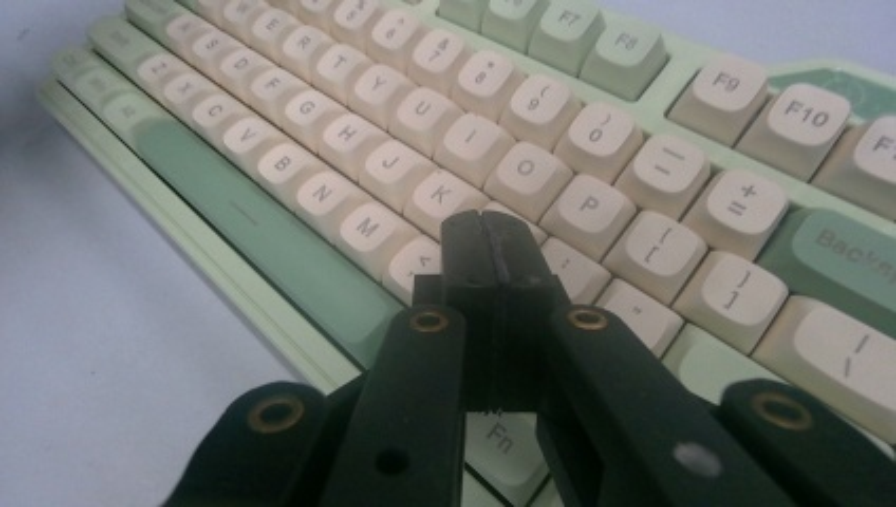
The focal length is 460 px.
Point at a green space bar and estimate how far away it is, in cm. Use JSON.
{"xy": [248, 216], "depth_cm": 13.2}
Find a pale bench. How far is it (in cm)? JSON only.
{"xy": [96, 347], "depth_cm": 15.4}
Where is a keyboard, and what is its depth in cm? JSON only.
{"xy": [592, 201], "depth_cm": 11.3}
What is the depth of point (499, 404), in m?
0.08
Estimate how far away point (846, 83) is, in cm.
11.7
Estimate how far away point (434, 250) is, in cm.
11.6
